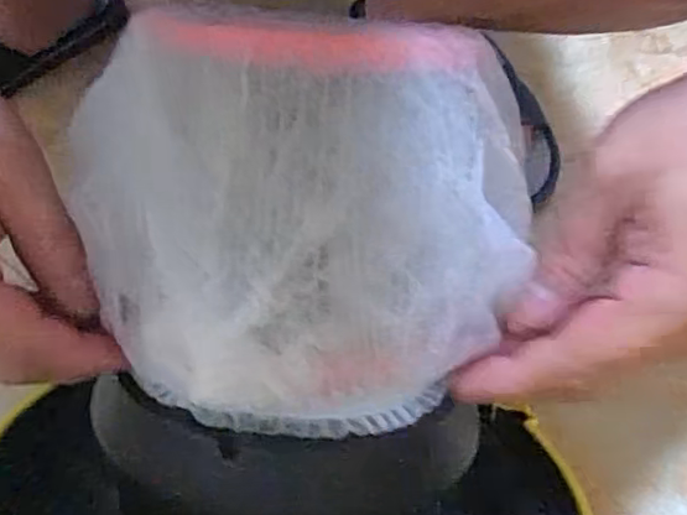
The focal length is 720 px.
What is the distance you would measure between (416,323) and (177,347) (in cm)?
7.5

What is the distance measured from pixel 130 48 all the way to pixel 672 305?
179 millimetres

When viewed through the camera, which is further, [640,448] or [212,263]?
[640,448]

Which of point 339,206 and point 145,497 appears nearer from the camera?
point 339,206

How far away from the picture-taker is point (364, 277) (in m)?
0.22

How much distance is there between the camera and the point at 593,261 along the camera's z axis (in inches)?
9.52

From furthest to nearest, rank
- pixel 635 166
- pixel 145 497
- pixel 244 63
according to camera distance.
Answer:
pixel 145 497 → pixel 635 166 → pixel 244 63

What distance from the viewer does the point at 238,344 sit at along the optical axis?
21.8 cm

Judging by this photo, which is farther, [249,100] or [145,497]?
[145,497]

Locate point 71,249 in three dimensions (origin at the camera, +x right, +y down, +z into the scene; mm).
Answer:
(-94, -3, 244)

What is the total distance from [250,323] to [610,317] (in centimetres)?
10.8

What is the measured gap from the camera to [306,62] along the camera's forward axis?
0.20 metres

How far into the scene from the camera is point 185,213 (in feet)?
0.69

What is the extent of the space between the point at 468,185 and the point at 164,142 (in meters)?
0.09

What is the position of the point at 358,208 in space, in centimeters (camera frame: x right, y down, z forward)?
(0.4, -1.4, 21.0)

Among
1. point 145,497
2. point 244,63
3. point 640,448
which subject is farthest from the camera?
point 640,448

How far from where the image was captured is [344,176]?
0.21 m

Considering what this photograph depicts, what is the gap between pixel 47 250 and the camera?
0.24m

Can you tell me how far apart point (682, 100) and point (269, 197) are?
135mm

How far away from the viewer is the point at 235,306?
21.4 cm

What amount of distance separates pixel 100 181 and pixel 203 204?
0.04 metres

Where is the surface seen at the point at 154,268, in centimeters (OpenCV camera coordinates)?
(-5.8, 0.3, 21.9)

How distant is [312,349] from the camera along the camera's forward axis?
0.22 metres
